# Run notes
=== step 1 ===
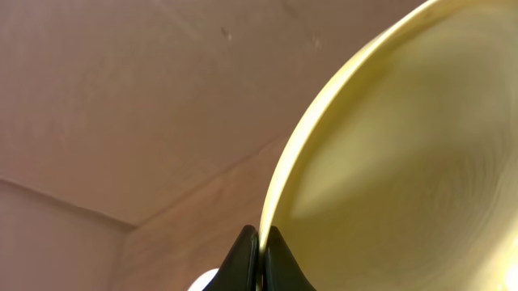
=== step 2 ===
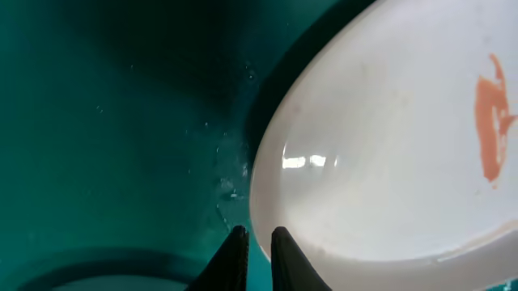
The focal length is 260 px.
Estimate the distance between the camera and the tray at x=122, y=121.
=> 4.5 inches.
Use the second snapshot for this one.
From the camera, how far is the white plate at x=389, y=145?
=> 4.7 inches.
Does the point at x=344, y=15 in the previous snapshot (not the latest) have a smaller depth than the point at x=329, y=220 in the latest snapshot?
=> No.
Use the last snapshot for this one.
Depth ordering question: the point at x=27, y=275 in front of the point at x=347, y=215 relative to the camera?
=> No.
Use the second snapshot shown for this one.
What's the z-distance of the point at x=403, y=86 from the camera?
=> 4.1 inches.
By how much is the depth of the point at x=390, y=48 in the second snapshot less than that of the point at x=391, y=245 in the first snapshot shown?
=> 1.3 inches.
